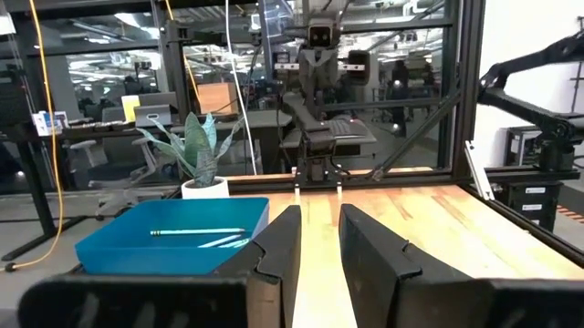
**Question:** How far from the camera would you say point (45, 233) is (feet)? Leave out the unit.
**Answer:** 8.3

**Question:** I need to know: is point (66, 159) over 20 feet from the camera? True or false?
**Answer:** false

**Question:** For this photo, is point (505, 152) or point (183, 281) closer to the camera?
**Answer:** point (183, 281)

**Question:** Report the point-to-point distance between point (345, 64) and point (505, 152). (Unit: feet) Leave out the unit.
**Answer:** 11.2

